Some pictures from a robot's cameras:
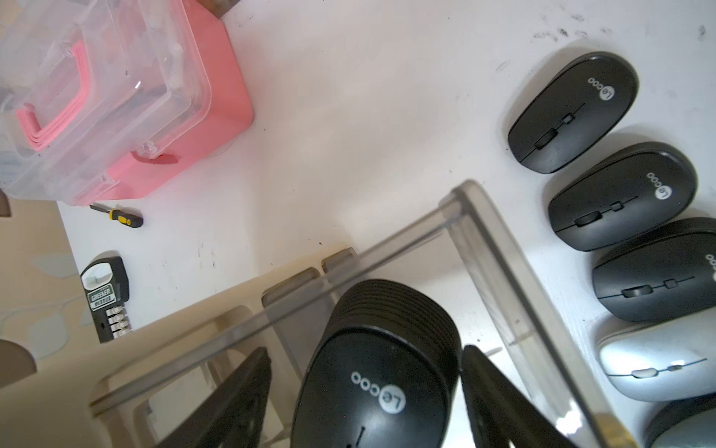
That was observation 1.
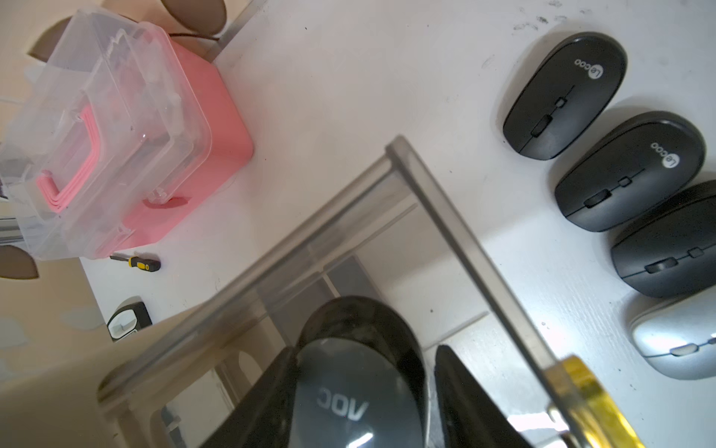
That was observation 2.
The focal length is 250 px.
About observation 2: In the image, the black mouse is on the right.
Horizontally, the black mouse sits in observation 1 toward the right.
